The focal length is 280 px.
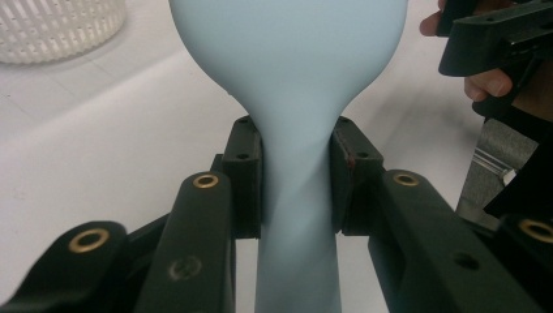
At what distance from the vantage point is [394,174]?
0.264 ft

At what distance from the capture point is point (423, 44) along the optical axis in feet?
1.11

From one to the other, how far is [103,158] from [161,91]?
0.07m

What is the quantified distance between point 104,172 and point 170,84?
0.09 meters

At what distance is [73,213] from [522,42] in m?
0.23

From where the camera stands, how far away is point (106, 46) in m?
0.24

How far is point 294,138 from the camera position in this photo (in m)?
0.09

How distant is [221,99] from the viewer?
23.0 cm

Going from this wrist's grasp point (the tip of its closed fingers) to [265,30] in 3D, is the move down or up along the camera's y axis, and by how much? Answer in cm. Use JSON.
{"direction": "up", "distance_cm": 2.9}

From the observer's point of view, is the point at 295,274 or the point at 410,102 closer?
the point at 295,274

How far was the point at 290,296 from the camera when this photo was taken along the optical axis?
0.281 feet

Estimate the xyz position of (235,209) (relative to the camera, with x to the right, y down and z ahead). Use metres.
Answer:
(-0.012, 0.015, 0.082)

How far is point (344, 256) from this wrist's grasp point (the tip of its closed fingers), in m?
0.10

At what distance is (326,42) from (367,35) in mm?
11

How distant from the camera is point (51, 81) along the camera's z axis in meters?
0.21

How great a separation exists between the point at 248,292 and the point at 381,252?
0.10 m

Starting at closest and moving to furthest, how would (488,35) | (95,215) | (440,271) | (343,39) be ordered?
(440,271)
(343,39)
(488,35)
(95,215)

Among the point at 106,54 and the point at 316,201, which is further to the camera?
the point at 106,54

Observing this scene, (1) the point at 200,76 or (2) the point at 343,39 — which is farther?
(1) the point at 200,76

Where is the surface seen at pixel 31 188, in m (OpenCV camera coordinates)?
(-0.145, 0.019, 0.166)

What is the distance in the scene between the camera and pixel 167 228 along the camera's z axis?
0.06 m

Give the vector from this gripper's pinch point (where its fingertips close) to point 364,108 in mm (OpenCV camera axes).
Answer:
(74, -38, 146)

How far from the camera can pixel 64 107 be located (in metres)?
0.20

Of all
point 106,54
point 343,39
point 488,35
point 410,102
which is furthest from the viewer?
point 410,102

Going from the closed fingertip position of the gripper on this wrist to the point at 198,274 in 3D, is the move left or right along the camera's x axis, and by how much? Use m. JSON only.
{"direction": "left", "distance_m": 0.018}

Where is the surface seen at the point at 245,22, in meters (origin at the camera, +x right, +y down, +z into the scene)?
(-0.008, -0.035, 0.075)

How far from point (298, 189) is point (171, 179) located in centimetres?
12.0
